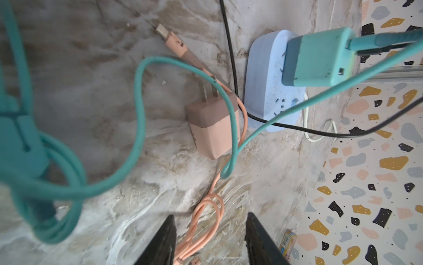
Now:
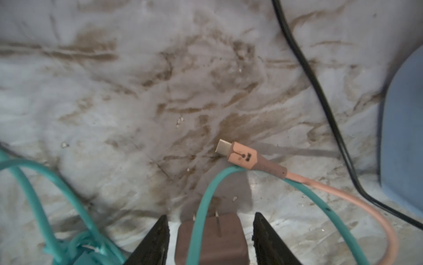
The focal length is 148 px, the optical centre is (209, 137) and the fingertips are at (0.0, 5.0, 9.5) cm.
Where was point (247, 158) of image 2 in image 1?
[181, 44]
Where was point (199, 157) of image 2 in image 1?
[143, 19]
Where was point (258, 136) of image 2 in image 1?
[191, 34]
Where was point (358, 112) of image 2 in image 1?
[239, 58]
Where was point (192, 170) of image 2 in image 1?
[132, 27]
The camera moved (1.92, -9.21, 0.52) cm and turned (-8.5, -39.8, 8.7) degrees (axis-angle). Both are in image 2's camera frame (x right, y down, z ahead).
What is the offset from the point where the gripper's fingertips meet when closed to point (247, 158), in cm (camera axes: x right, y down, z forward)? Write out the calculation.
In image 1: (181, 44)
Lens distortion: small
Without the rotation = (181, 44) rotated by (8.5, 39.8, -8.7) degrees = (274, -3)
Disparity in y = -3 - 158 = -161 px
Pixels from centre = -3 - 137 = -140 px
Depth = (focal length · move down - pixels from centre · move ahead) / disparity = (148 · (-9.21) - (-140) · 0.52) / (-161) = (-1363.08 - (-72.8)) / (-161) = -1290.28 / (-161) = 8.0 cm
Right of the camera = (x - centre x) · depth / focal length = (247 - 209) · 8.0 / 148 = 2.1 cm
Down from the camera = (y - centre y) · depth / focal length = (158 - 137) · 8.0 / 148 = 1.1 cm
Offset = (right, down, depth) - fingertips = (2.1, 1.1, 8.0) - (0.0, 5.0, 9.5) = (2.1, -3.9, -1.5) cm
Between the fingers? no
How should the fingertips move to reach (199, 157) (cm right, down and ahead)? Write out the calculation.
In image 1: (143, 19)
Lens distortion: small
Without the rotation = (143, 19) rotated by (8.5, 39.8, -8.7) degrees = (230, -3)
Disparity in y = -3 - 157 = -160 px
Pixels from centre = -3 - 137 = -140 px
Depth = (focal length · move down - pixels from centre · move ahead) / disparity = (148 · (-9.21) - (-140) · 0.52) / (-160) = (-1363.08 - (-72.8)) / (-160) = -1290.28 / (-160) = 8.1 cm
Right of the camera = (x - centre x) · depth / focal length = (199 - 209) · 8.1 / 148 = -0.5 cm
Down from the camera = (y - centre y) · depth / focal length = (157 - 137) · 8.1 / 148 = 1.1 cm
Offset = (right, down, depth) - fingertips = (-0.5, 1.1, 8.1) - (0.0, 5.0, 9.5) = (-0.5, -3.9, -1.4) cm
Between the fingers? no
